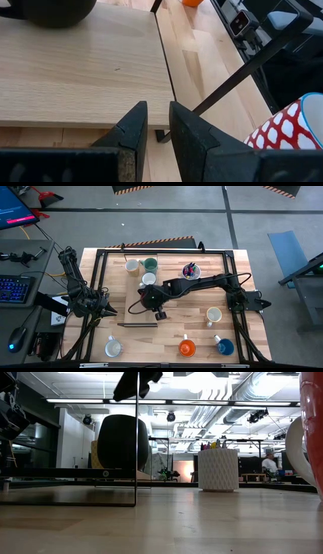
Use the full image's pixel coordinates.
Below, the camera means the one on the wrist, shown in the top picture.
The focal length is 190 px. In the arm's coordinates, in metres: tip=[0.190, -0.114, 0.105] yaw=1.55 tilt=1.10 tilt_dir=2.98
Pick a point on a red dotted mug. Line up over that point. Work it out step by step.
Red dotted mug: pixel (290, 129)
Going straight down, the gripper lands at: (131, 155)
Gap right in the picture ~ 0.131 m
Gap up in the picture ~ 0.019 m
Picture right, in the arm's axes = (cos(yaw), sin(yaw)) = (cos(1.55), sin(1.55)) = (0.021, 1.000)
Picture up, in the arm's axes = (-sin(yaw), cos(yaw)) = (-1.000, 0.021)
Move = gap right * picture right + gap up * picture up = 0.131 * (0.021, 1.000) + 0.019 * (-1.000, 0.021) = (-0.016, 0.131) m
Goal = tip + move = (0.190, -0.114) + (-0.016, 0.131) = (0.174, 0.017) m
Length of the move = sqrt((-0.016)**2 + 0.131**2) = 0.132 m
Lined up before moving (within 0.02 m)? 0.132 >= 0.02, so no
